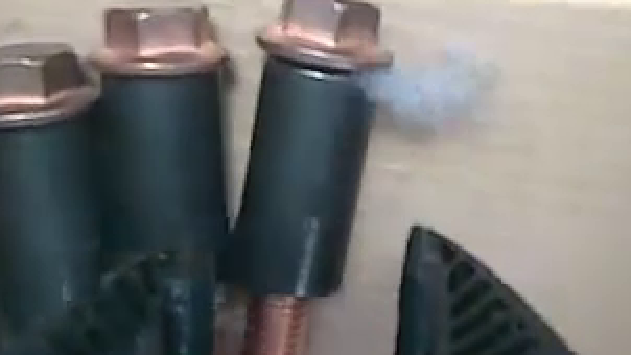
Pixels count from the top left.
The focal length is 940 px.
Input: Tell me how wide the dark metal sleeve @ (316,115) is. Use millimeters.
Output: Close to 17 mm.
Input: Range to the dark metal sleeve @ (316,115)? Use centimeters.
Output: Depth: 13.6 cm.
